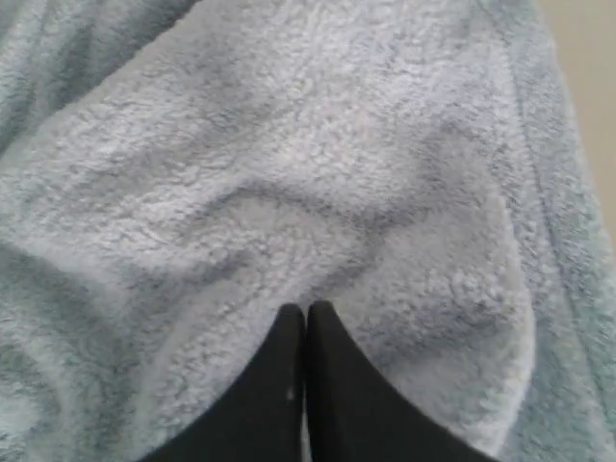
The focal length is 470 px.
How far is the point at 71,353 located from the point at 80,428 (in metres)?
0.025

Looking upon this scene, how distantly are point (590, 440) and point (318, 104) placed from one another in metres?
0.141

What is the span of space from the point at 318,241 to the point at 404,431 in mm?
94

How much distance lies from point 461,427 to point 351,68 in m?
0.117

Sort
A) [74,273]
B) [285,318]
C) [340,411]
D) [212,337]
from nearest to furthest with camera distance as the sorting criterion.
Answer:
[340,411] < [285,318] < [212,337] < [74,273]

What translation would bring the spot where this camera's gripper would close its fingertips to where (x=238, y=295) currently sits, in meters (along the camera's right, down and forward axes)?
(-0.021, -0.005, 0.028)

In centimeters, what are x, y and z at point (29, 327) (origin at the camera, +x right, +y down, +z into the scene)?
(-9.8, 4.1, 17.0)

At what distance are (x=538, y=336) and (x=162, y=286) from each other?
131 mm

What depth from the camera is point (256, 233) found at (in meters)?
0.151

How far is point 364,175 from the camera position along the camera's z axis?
0.538 feet

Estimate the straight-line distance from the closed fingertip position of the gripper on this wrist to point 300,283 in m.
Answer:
0.033

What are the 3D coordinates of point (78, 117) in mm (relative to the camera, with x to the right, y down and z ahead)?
(-75, -31, 158)

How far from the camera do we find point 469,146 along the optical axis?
173 millimetres

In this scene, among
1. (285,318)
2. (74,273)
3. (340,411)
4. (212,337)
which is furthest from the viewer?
(74,273)

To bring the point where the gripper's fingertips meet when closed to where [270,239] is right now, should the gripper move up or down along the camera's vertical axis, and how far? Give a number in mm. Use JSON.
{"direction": "up", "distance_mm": 23}

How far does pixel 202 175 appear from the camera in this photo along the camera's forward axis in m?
0.153

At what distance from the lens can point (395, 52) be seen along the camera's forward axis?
16.5cm

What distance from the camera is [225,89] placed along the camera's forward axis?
15.3cm

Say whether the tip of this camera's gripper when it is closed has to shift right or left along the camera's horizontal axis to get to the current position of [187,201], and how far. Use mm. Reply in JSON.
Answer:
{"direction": "left", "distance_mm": 38}

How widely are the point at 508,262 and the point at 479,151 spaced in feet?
0.138

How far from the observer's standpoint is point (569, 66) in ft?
0.563

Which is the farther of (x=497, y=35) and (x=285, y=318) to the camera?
(x=497, y=35)

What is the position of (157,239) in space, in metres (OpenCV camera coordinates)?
(-0.048, 0.009, 0.153)

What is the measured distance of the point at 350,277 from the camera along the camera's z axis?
0.518 feet

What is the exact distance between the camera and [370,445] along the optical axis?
6.2cm

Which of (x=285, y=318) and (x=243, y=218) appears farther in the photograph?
(x=243, y=218)

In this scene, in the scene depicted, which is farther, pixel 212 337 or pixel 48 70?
pixel 48 70
